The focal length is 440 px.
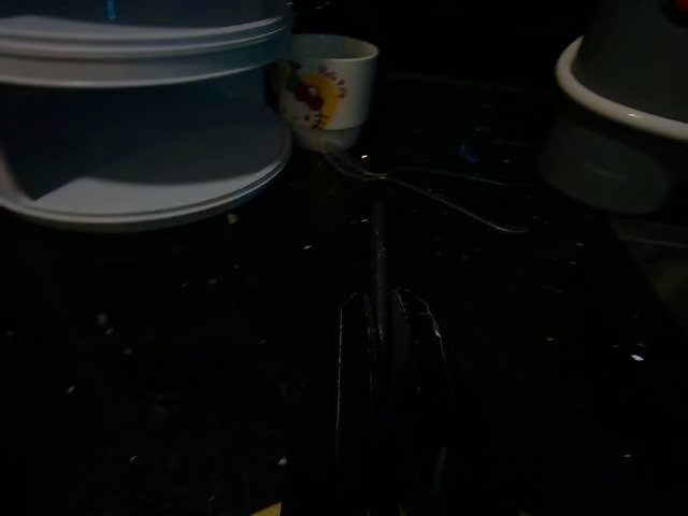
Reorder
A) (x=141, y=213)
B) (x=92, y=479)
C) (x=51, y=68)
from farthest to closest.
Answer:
(x=141, y=213) → (x=51, y=68) → (x=92, y=479)

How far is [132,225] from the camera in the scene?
10.76 inches

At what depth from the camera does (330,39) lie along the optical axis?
37.6cm

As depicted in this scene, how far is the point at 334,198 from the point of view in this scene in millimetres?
328

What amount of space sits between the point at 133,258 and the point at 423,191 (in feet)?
0.69

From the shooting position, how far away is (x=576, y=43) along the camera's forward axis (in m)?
0.34

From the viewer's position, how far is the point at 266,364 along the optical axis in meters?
0.21

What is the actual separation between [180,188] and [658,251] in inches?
13.79

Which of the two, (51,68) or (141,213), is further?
(141,213)

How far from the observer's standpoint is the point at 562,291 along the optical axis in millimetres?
272

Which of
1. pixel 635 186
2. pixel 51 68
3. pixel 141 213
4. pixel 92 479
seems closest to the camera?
pixel 92 479

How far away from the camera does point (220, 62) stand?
23.9cm

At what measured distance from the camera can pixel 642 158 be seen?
1.044 feet

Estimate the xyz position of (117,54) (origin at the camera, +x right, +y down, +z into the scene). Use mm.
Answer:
(-112, -97, 213)

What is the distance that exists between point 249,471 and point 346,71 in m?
0.28

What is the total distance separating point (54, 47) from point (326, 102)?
18.9cm

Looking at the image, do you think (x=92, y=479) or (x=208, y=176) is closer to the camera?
(x=92, y=479)

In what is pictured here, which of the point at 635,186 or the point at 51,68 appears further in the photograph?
the point at 635,186

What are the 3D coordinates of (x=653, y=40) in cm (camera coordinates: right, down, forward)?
(19.3, -13.5, 27.8)

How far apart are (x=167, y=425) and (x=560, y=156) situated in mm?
337

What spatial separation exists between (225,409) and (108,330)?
3.14 inches

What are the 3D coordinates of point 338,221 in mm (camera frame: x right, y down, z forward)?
(-7, -22, 307)

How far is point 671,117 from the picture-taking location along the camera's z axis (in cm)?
29.2
